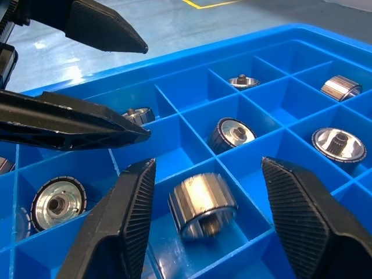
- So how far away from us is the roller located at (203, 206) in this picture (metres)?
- 0.124 metres
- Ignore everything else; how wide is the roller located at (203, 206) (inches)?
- 1.4 inches
